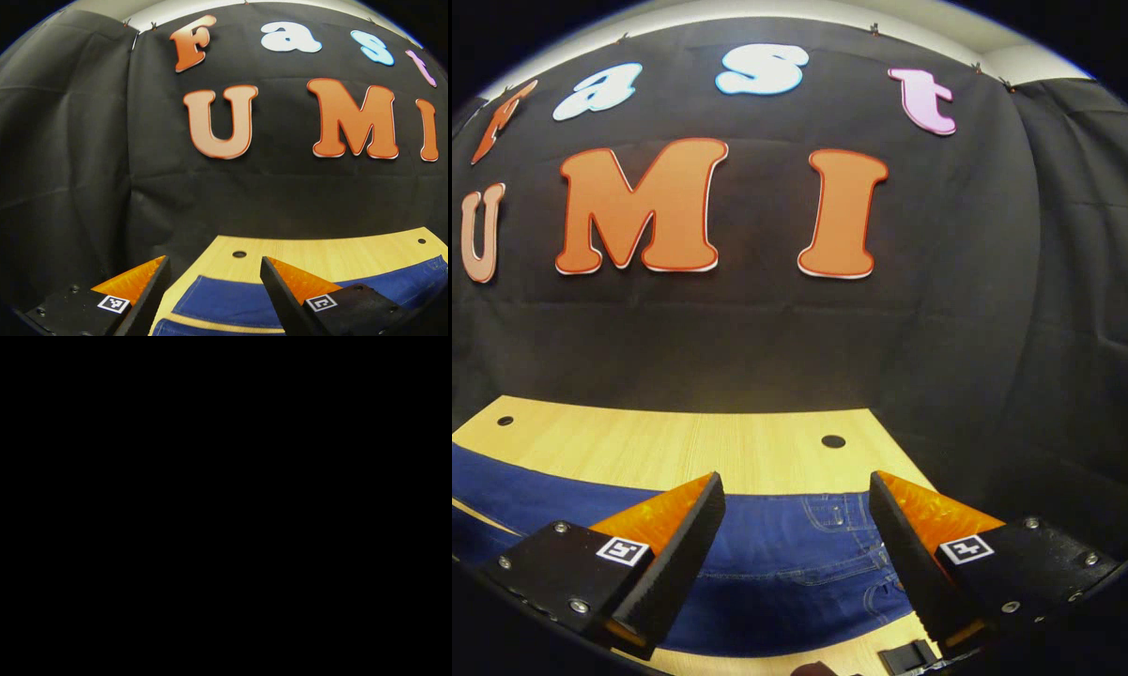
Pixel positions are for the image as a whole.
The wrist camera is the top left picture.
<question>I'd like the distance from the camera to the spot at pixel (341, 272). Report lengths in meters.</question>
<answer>0.362</answer>
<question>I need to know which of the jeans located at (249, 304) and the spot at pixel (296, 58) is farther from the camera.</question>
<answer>spot at pixel (296, 58)</answer>
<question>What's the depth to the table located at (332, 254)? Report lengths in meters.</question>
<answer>0.473</answer>
